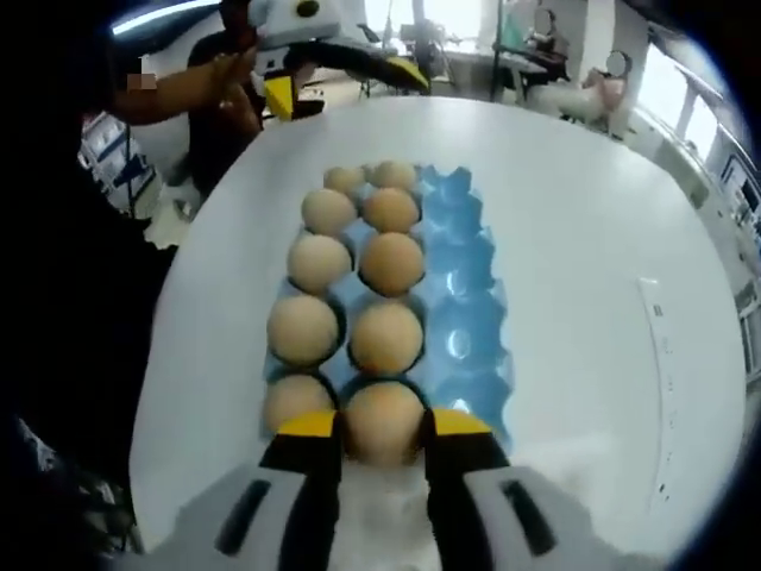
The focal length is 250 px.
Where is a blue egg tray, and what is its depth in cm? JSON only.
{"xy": [460, 371], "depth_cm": 13.3}
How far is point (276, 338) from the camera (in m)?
0.13
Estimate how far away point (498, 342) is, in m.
0.14
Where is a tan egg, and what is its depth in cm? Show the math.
Position in the image: (387, 333)
Endpoints: (386, 301), (386, 374)
Size in pixels = 374 - 301 = 73 px
Physical size: about 3.8 cm
Distance from the camera = focal length * physical size / size in pixels = 250 * 3.8 / 73 = 13.0 cm
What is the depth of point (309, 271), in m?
0.15
